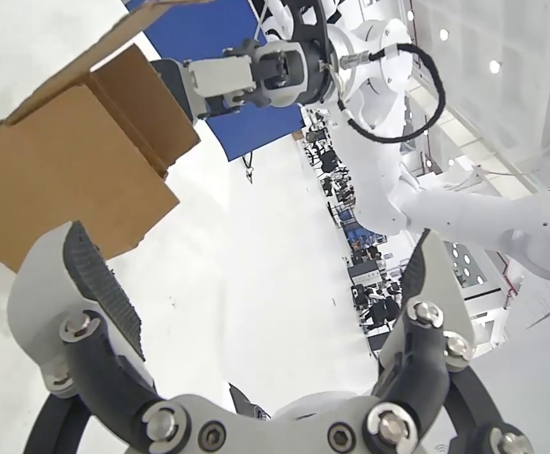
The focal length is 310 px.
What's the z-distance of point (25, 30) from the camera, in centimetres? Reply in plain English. The estimated depth of point (25, 30) from the camera is 23.9 centimetres.
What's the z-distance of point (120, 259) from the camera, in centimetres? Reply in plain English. The estimated depth of point (120, 259) from the camera is 25.8 centimetres.
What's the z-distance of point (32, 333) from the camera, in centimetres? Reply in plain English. The estimated depth of point (32, 333) from the camera is 7.2 centimetres.
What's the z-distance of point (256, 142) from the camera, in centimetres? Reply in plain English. The estimated depth of point (256, 142) from the camera is 121.0 centimetres.
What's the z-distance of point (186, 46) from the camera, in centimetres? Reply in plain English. The estimated depth of point (186, 46) from the camera is 91.5 centimetres.
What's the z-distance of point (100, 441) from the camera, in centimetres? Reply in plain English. The estimated depth of point (100, 441) from the camera is 18.8 centimetres.
